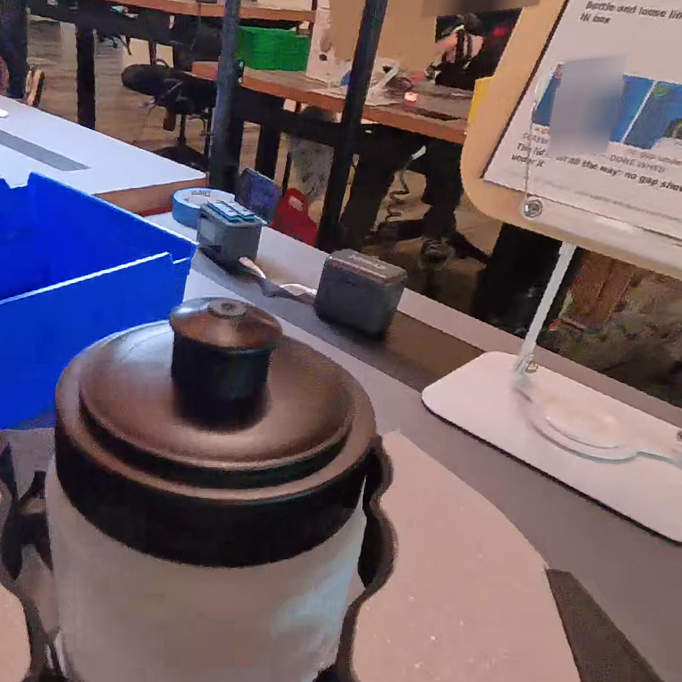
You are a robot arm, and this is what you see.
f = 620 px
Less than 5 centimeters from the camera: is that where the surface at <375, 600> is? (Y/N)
N

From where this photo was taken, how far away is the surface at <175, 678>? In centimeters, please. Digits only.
11.2

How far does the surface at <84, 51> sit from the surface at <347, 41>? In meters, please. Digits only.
1.644

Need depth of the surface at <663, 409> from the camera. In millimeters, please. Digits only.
649

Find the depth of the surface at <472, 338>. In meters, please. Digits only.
0.704

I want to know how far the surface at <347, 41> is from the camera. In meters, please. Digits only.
2.165

